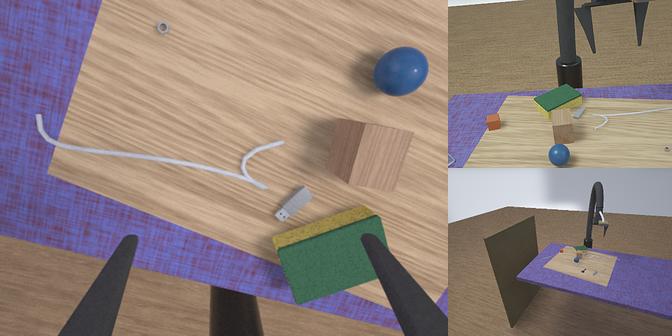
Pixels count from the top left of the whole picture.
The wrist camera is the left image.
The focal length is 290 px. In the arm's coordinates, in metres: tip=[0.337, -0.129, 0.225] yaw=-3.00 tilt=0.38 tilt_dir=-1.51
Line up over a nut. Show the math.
Nut: at (161, 23)
Going straight down, the gripper lands at: (228, 149)
Gap right in the image ~ -0.059 m
Gap up in the image ~ 0.117 m
Image right, in the arm's axes = (cos(yaw), sin(yaw)) = (cos(-3.00), sin(-3.00)) = (-0.990, -0.141)
Image up, in the arm's axes = (-sin(yaw), cos(yaw)) = (0.141, -0.990)
Move = gap right * image right + gap up * image up = -0.059 * (-0.990, -0.141) + 0.117 * (0.141, -0.990) = (0.075, -0.108) m
New position = tip + move = (0.337, -0.129) + (0.075, -0.108) = (0.412, -0.237) m
Distance to move = sqrt(0.075**2 + (-0.108)**2) = 0.131 m
Lined up to begin with (within 0.02 m)? 0.131 >= 0.02, so no
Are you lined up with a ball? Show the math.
Ball: at (401, 71)
Going straight down, the gripper lands at: (228, 149)
Gap right in the image ~ 0.143 m
Gap up in the image ~ 0.074 m
Image right, in the arm's axes = (cos(yaw), sin(yaw)) = (cos(-3.00), sin(-3.00)) = (-0.990, -0.141)
Image up, in the arm's axes = (-sin(yaw), cos(yaw)) = (0.141, -0.990)
Move = gap right * image right + gap up * image up = 0.143 * (-0.990, -0.141) + 0.074 * (0.141, -0.990) = (-0.131, -0.093) m
New position = tip + move = (0.337, -0.129) + (-0.131, -0.093) = (0.206, -0.222) m
Distance to move = sqrt((-0.131)**2 + (-0.093)**2) = 0.161 m
Lined up (within 0.02 m)? 0.161 >= 0.02, so no
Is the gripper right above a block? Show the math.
Block: at (368, 153)
Going straight down, the gripper lands at: (228, 149)
Gap right in the image ~ 0.116 m
Gap up in the image ~ 0.006 m
Image right, in the arm's axes = (cos(yaw), sin(yaw)) = (cos(-3.00), sin(-3.00)) = (-0.990, -0.141)
Image up, in the arm's axes = (-sin(yaw), cos(yaw)) = (0.141, -0.990)
Move = gap right * image right + gap up * image up = 0.116 * (-0.990, -0.141) + 0.006 * (0.141, -0.990) = (-0.114, -0.022) m
New position = tip + move = (0.337, -0.129) + (-0.114, -0.022) = (0.223, -0.151) m
Distance to move = sqrt((-0.114)**2 + (-0.022)**2) = 0.116 m
Lined up (within 0.02 m)? 0.116 >= 0.02, so no
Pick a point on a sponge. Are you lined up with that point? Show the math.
Sponge: at (328, 254)
Going straight down, the gripper lands at: (228, 149)
Gap right in the image ~ 0.100 m
Gap up in the image ~ -0.102 m
Image right, in the arm's axes = (cos(yaw), sin(yaw)) = (cos(-3.00), sin(-3.00)) = (-0.990, -0.141)
Image up, in the arm's axes = (-sin(yaw), cos(yaw)) = (0.141, -0.990)
Move = gap right * image right + gap up * image up = 0.100 * (-0.990, -0.141) + (-0.102) * (0.141, -0.990) = (-0.113, 0.087) m
New position = tip + move = (0.337, -0.129) + (-0.113, 0.087) = (0.224, -0.042) m
Distance to move = sqrt((-0.113)**2 + 0.087**2) = 0.143 m
Lined up (within 0.02 m)? 0.143 >= 0.02, so no
